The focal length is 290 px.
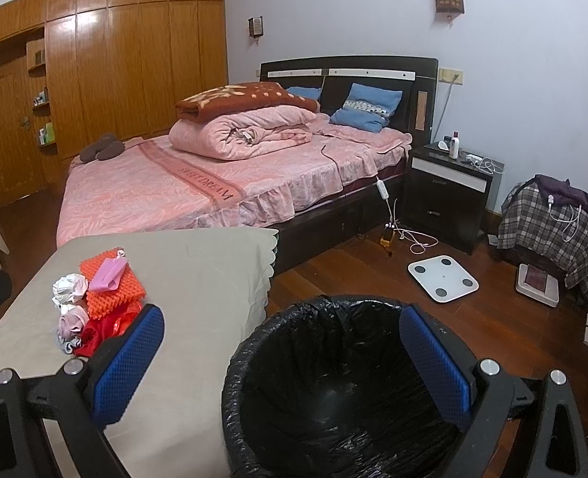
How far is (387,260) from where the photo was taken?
135.9 centimetres

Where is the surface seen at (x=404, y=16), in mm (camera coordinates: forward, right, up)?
(1362, 754, 1461)

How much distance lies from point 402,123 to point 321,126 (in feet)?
1.78

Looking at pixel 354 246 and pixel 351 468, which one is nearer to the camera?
pixel 351 468

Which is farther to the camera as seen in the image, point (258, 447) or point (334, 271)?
point (334, 271)

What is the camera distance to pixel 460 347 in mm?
80

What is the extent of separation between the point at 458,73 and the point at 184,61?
116.77 inches

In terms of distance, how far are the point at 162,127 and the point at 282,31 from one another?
5.857 feet

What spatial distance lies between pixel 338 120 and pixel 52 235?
2355 mm

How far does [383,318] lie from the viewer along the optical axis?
410 millimetres

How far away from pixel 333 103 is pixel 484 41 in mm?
1278

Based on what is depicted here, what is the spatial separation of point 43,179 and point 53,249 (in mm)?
1852

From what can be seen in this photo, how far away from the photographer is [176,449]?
9.40 inches

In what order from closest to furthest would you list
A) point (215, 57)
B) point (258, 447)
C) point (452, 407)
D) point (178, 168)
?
point (452, 407)
point (258, 447)
point (178, 168)
point (215, 57)

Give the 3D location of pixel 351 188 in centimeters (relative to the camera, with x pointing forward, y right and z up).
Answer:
(140.2, 29.2, 25.4)

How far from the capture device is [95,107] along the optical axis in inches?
92.21

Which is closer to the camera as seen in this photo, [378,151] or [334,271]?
[334,271]

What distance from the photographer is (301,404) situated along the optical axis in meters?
0.40

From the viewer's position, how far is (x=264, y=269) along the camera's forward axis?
0.57 metres

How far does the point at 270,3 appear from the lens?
2.17 metres

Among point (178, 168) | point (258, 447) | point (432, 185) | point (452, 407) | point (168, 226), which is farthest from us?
point (432, 185)

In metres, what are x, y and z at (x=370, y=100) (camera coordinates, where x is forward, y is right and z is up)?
(1.677, 0.509, 0.904)

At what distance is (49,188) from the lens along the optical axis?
2.46 m
